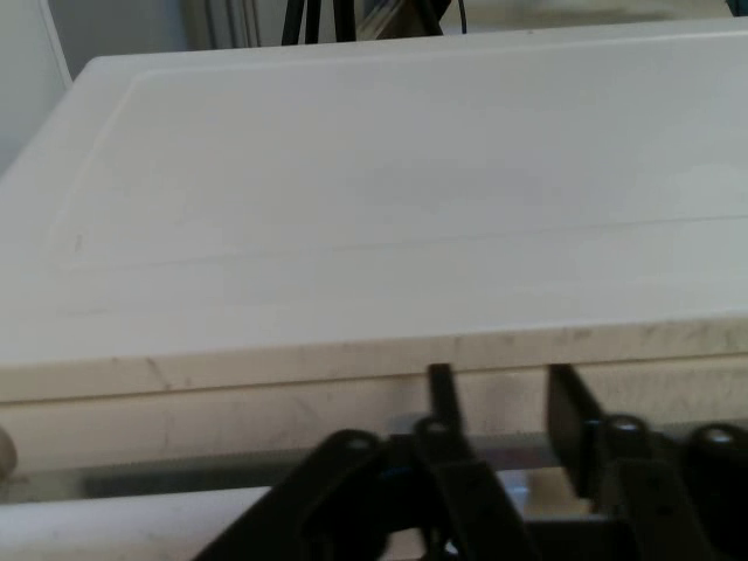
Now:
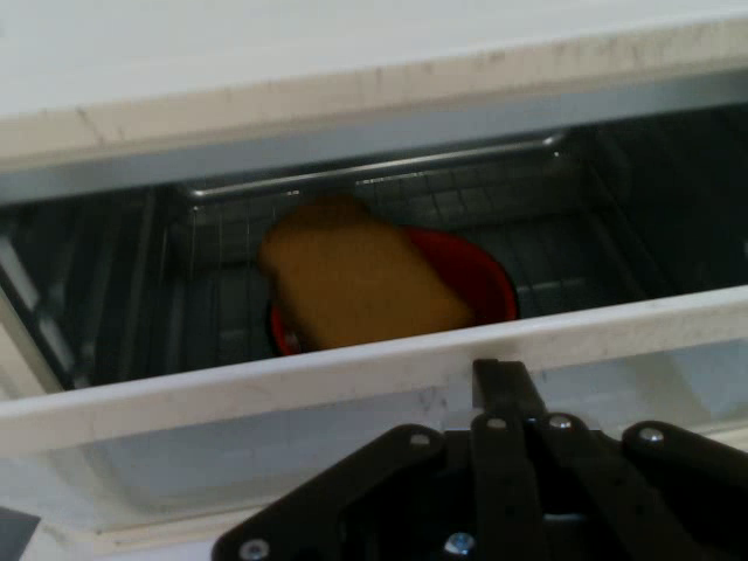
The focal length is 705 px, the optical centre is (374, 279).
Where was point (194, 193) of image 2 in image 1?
hidden
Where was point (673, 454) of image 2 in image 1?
on the gripper
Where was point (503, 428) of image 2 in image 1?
on the gripper
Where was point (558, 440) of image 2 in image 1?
on the gripper
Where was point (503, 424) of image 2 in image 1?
on the gripper
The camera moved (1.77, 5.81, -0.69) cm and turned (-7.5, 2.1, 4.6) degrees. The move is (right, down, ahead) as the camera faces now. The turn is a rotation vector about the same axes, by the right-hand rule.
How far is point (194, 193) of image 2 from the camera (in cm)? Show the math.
Same point in image 1: hidden, so can't triangulate
Depth by eye ≈ 59.6 cm
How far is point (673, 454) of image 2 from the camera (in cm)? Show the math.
Same point in image 1: it moves with the camera, so can't triangulate
Depth by eye ≈ 12.9 cm
